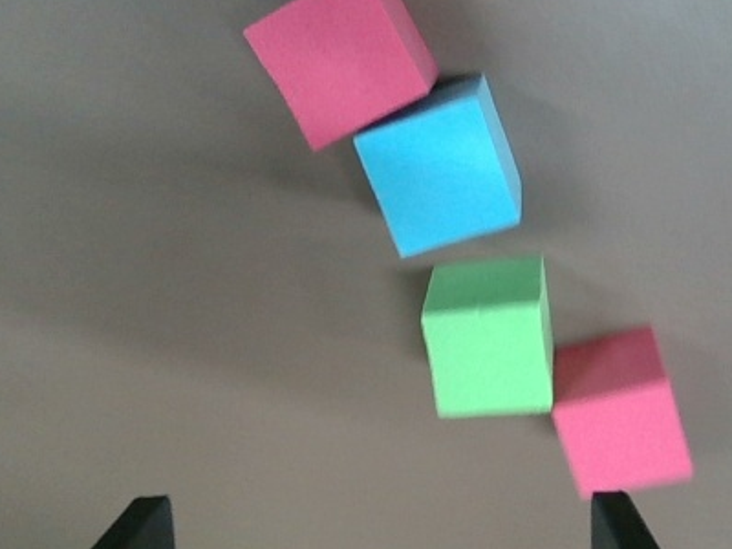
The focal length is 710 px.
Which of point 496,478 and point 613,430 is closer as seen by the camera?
point 613,430

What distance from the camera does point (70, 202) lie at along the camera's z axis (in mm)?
426

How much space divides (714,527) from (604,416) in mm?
157

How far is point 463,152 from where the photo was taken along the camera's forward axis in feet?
1.012

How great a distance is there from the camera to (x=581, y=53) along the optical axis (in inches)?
13.07

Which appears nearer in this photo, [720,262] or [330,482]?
[720,262]

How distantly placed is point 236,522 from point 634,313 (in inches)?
12.20

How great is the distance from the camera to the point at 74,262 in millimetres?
443

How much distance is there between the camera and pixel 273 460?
480 mm

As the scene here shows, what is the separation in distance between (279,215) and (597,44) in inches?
7.56

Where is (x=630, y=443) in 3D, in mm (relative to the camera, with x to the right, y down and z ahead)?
(135, 87, 353)

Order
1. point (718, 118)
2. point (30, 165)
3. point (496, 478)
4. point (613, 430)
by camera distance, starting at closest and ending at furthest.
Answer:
point (718, 118) → point (613, 430) → point (30, 165) → point (496, 478)

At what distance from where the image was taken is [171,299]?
44.0cm

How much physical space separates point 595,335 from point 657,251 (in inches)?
2.38

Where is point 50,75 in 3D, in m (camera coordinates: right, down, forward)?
(-0.170, -0.108, 0.394)

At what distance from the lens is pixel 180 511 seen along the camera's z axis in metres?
0.518

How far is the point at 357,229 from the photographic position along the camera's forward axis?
0.396m

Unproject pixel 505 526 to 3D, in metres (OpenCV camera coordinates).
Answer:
(0.093, 0.166, 0.466)

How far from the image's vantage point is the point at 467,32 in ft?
1.114

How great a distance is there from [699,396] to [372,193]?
0.728ft

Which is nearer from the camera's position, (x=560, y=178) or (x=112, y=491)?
(x=560, y=178)

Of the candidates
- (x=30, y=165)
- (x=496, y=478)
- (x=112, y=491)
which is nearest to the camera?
(x=30, y=165)

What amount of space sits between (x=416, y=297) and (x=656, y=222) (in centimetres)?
13.8
